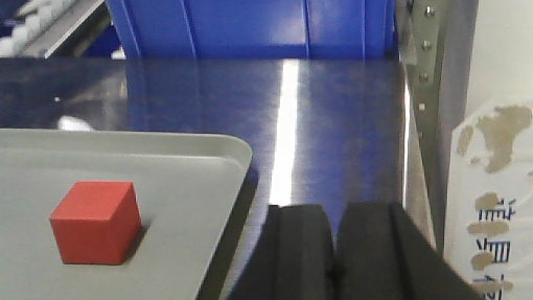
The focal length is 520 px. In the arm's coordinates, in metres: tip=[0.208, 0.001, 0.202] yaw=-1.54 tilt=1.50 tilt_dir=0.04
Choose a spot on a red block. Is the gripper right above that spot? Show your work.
Red block: pixel (96, 223)
Spot straight below the gripper: (336, 230)
Offset right in the image ~ -0.143 m
Offset up in the image ~ 0.150 m
Image right, in the arm's axes = (cos(yaw), sin(yaw)) = (cos(-1.54), sin(-1.54)) = (0.031, -1.000)
Image up, in the arm's axes = (-sin(yaw), cos(yaw)) = (1.000, 0.031)
Move = offset right * image right + offset up * image up = -0.143 * (0.031, -1.000) + 0.150 * (1.000, 0.031) = (0.146, 0.148) m
Goal = tip + move = (0.208, 0.001) + (0.146, 0.148) = (0.354, 0.149) m
Length of the move = sqrt(0.146**2 + 0.148**2) = 0.208 m
Lined up (within 0.02 m)? 0.208 >= 0.02, so no
